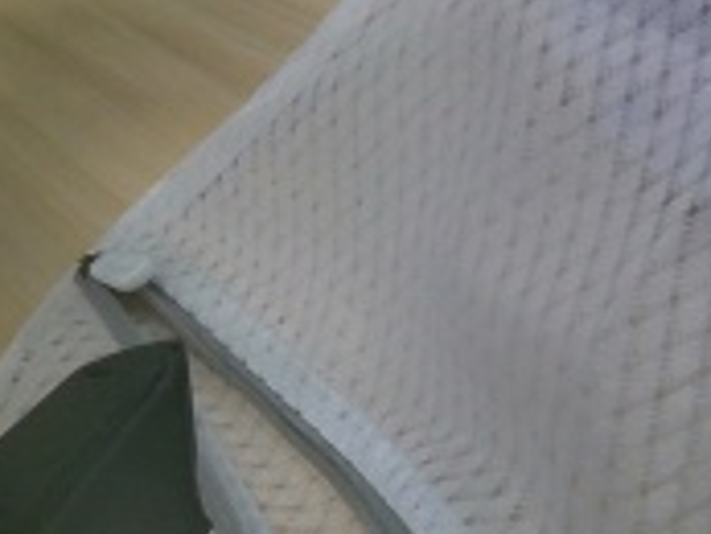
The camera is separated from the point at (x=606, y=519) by 6 in.
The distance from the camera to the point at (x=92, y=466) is 3 in.
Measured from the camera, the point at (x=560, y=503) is 6 in away.
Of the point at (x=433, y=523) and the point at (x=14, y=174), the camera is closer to the point at (x=433, y=523).
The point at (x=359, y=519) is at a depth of 7 in.
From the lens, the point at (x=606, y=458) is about 6 in away.
